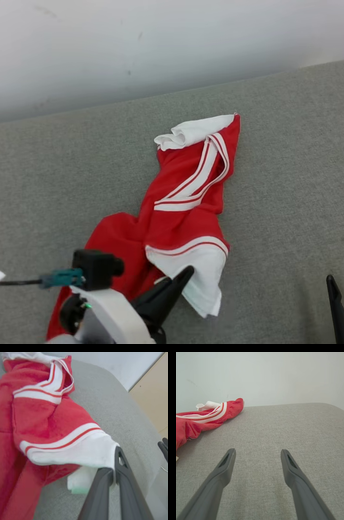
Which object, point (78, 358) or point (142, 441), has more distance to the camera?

point (78, 358)

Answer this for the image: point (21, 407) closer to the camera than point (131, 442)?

yes

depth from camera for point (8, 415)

0.185 m

